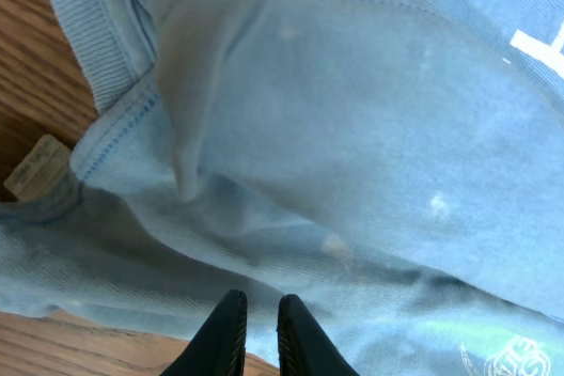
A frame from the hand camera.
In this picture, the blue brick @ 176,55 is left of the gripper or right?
I don't see any blue brick in this image.
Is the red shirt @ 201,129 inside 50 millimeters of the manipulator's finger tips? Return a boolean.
No red shirt in view, so I can't say.
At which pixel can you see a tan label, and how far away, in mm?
37,165, 119 millimeters
